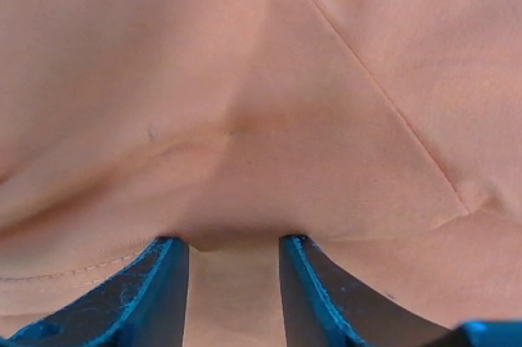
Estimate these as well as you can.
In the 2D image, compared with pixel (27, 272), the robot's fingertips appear higher.
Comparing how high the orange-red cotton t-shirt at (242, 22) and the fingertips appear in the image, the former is higher.
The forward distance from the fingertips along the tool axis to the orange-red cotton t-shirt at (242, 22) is 4 centimetres.
